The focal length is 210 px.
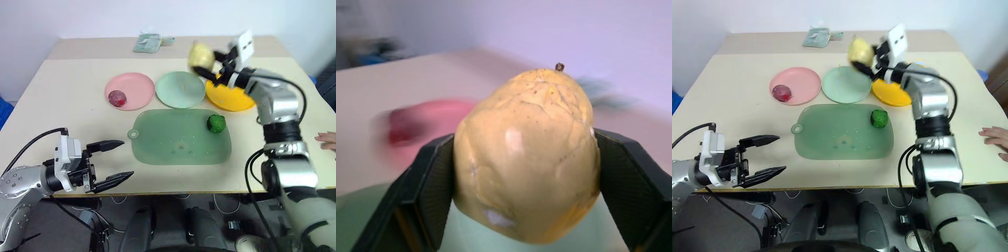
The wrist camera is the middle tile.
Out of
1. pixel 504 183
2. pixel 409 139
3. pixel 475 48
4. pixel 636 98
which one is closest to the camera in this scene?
pixel 504 183

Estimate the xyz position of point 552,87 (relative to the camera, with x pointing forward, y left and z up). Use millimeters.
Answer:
(82, -20, 15)

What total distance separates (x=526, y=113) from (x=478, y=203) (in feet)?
0.12

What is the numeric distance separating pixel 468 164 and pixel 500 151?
0.045 feet

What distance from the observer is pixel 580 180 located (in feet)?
0.23

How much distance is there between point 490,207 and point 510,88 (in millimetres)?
47

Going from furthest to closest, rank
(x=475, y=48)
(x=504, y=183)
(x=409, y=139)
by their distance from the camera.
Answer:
(x=475, y=48)
(x=409, y=139)
(x=504, y=183)

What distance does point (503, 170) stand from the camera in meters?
0.07

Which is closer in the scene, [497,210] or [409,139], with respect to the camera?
[497,210]

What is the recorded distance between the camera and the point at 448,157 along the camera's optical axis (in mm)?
78

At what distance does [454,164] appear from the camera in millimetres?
79

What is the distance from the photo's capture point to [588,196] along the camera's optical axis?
74 mm

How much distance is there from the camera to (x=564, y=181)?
2.62 inches

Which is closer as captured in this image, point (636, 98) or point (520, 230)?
point (520, 230)

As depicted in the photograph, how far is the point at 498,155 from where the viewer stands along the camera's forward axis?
0.07 m

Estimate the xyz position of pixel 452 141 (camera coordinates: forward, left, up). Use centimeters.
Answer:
(8.3, 2.0, -0.6)

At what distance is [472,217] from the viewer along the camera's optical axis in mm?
75

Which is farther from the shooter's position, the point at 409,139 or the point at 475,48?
the point at 475,48

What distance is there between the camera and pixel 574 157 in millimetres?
70

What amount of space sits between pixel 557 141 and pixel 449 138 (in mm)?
41

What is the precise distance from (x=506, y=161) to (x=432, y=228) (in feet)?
0.10

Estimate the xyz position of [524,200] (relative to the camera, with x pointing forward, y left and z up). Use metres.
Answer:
(0.064, -0.007, -0.023)
